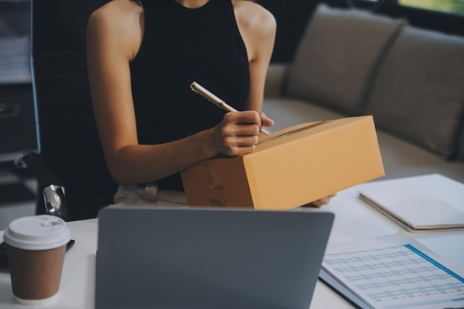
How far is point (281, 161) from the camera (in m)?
1.070
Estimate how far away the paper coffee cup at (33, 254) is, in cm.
80.9
